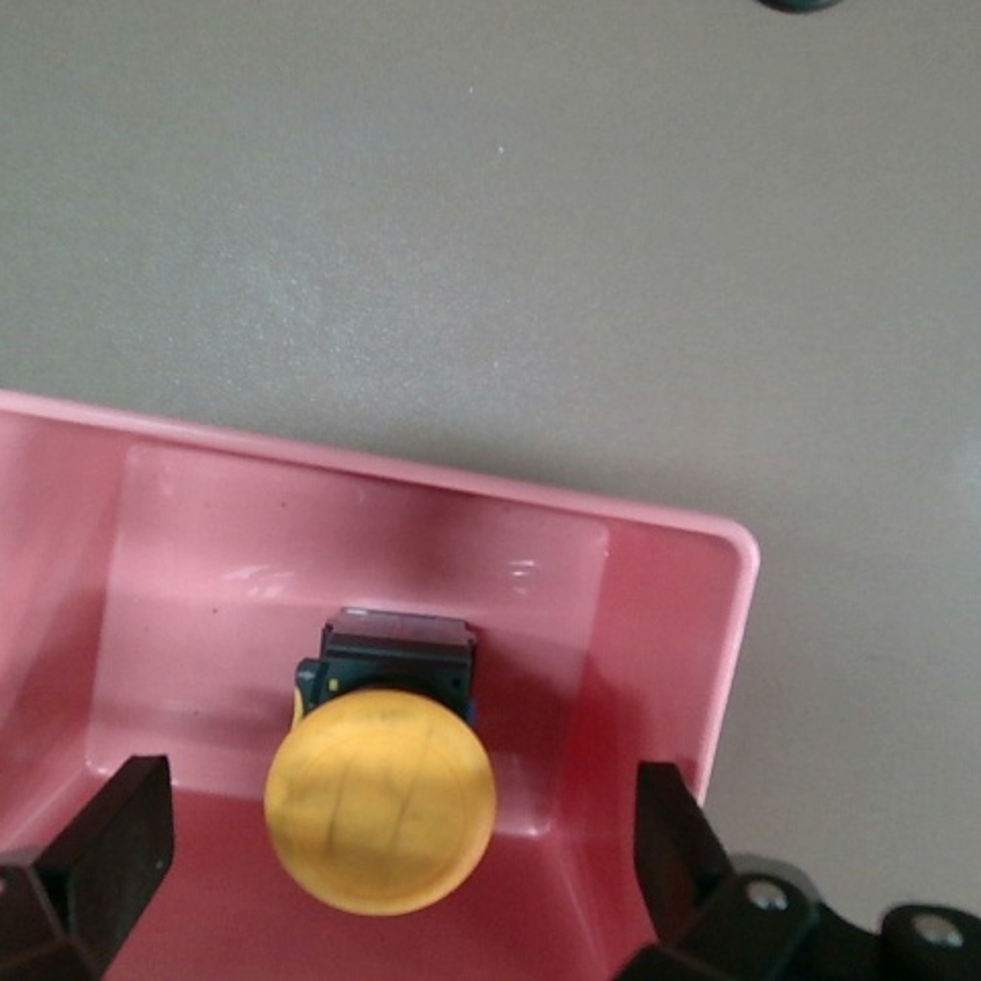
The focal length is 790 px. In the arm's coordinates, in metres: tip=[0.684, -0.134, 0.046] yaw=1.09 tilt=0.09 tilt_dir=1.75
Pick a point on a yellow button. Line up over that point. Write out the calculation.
Yellow button: at (379, 798)
Going straight down, the gripper lands at: (411, 781)
Error right in the picture ≈ -0.005 m
Error up in the picture ≈ 0.012 m, after correcting for the viewing angle (in raw pixels, the point is below the landing spot)
Picture right, in the arm's axes = (cos(yaw), sin(yaw)) = (cos(1.09), sin(1.09)) = (0.462, 0.887)
Picture up, in the arm's axes = (-sin(yaw), cos(yaw)) = (-0.887, 0.462)
Move = error right * picture right + error up * picture up = -0.005 * (0.462, 0.887) + 0.012 * (-0.887, 0.462) = (-0.013, 0.001) m
New position = tip + move = (0.684, -0.134) + (-0.013, 0.001) = (0.671, -0.133) m
Distance to move = sqrt((-0.013)^2 + 0.001^2) = 0.013 m
Already lined up (within 0.02 m)? 0.013 < 0.02, so yes
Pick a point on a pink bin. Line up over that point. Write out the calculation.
Pink bin: at (9, 530)
Going straight down, the gripper lands at: (411, 781)
Error right in the picture ≈ -0.077 m
Error up in the picture ≈ 0.054 m
Picture right, in the arm's axes = (cos(yaw), sin(yaw)) = (cos(1.09), sin(1.09)) = (0.462, 0.887)
Picture up, in the arm's axes = (-sin(yaw), cos(yaw)) = (-0.887, 0.462)
Move = error right * picture right + error up * picture up = -0.077 * (0.462, 0.887) + 0.054 * (-0.887, 0.462) = (-0.083, -0.043) m
New position = tip + move = (0.684, -0.134) + (-0.083, -0.043) = (0.601, -0.177) m
Distance to move = sqrt((-0.083)^2 + (-0.043)^2) = 0.093 m
Already lined up (within 0.02 m)? 0.093 >= 0.02, so no
